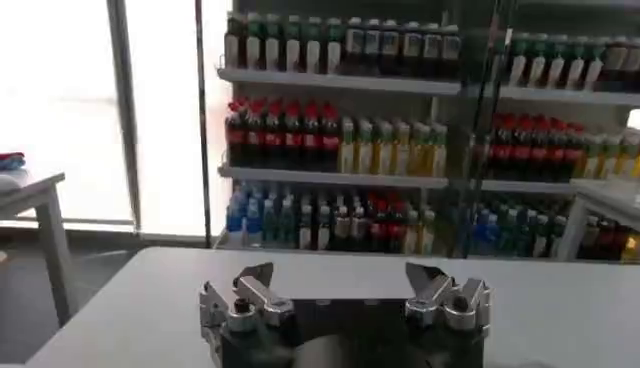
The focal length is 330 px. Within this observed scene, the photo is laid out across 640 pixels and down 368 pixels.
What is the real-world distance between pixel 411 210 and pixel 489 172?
34.4 centimetres

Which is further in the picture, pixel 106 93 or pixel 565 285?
pixel 106 93

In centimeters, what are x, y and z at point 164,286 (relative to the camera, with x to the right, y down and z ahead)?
(-21.1, 13.2, 44.2)

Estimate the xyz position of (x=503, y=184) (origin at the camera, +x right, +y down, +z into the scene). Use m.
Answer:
(0.716, -0.016, 1.289)

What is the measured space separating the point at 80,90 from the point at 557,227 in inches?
96.44

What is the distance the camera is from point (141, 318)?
0.38 meters

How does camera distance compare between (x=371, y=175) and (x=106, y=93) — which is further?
(x=106, y=93)

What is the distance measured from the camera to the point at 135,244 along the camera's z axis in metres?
2.04

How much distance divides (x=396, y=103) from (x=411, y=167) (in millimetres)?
424

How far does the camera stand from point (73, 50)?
1742 millimetres

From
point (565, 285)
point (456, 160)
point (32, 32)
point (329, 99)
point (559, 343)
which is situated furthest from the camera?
point (32, 32)

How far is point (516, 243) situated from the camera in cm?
137.8

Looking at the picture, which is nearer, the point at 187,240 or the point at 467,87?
the point at 467,87

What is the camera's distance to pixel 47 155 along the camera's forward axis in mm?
1926

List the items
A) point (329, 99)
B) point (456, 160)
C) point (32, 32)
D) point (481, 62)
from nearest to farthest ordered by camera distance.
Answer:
point (481, 62) → point (456, 160) → point (329, 99) → point (32, 32)

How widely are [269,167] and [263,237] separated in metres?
0.29

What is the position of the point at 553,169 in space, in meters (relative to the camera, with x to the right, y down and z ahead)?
(0.937, -0.076, 1.319)

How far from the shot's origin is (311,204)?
142.0cm

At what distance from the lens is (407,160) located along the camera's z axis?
1283mm

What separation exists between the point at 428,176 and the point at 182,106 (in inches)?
53.04

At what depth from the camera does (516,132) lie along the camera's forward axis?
4.201 ft

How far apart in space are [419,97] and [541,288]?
1.25 meters

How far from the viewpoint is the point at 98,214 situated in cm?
203.7
